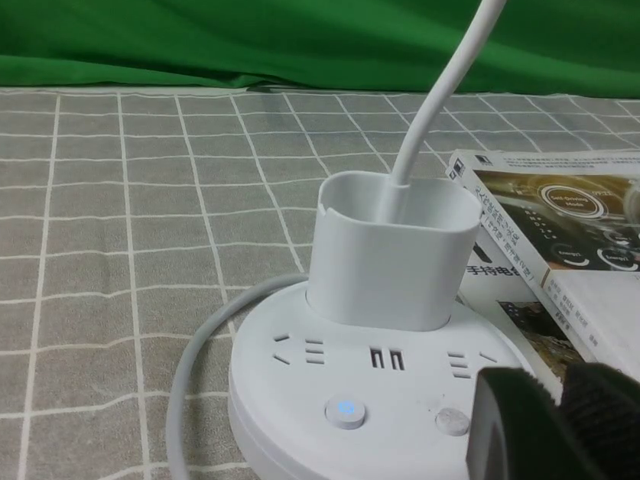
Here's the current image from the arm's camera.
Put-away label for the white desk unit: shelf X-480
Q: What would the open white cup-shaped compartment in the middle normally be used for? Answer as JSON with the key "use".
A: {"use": "holding pens and other small items"}
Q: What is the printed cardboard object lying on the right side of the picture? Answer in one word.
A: Box
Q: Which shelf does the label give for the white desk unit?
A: Shelf X-480
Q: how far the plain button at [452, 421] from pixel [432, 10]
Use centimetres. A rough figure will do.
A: They're about 46 centimetres apart.
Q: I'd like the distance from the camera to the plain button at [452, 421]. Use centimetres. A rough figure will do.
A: About 27 centimetres.
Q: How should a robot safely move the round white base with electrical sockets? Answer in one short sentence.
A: Grip it by its solid body, keep it away from liquids, and avoid pulling on the cord.
